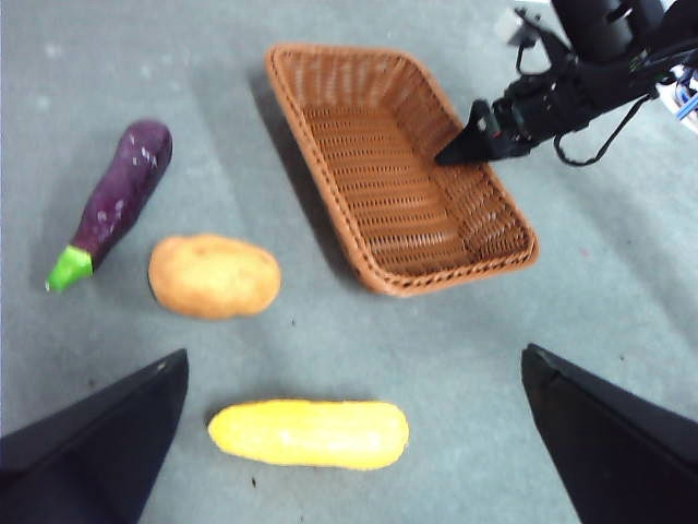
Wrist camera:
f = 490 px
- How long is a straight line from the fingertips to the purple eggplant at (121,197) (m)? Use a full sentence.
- From the fingertips, the distance to the purple eggplant at (121,197) comes to 0.304 metres.
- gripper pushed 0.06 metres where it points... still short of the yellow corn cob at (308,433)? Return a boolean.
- true
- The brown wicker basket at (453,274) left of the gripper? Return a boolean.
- false
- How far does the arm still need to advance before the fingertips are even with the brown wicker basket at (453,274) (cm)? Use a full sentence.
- Moving straight along its axis, the tool tip reaches the level of the brown wicker basket at (453,274) after 26.4 centimetres.
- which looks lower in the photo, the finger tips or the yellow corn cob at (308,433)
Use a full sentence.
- The yellow corn cob at (308,433) is lower in the photo.
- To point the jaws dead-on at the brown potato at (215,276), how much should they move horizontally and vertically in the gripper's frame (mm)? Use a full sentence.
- It's 97 millimetres left and 56 millimetres down in the gripper's frame.
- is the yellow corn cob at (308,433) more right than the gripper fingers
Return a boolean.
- false
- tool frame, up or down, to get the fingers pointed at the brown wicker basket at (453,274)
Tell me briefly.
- Move down.
